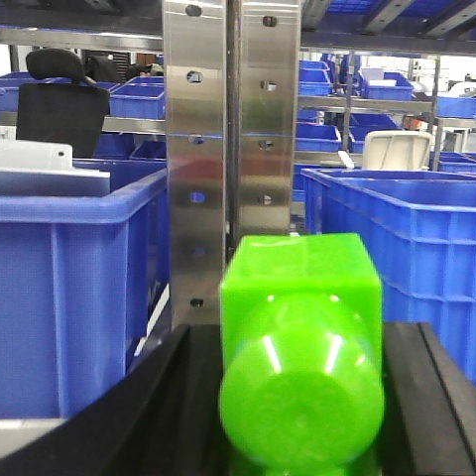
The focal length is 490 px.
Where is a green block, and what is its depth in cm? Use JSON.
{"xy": [298, 288], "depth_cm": 9.0}
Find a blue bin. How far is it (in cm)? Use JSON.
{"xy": [466, 267], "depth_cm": 41.7}
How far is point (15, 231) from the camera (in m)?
0.319
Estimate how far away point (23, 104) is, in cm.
234.3
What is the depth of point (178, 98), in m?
0.380
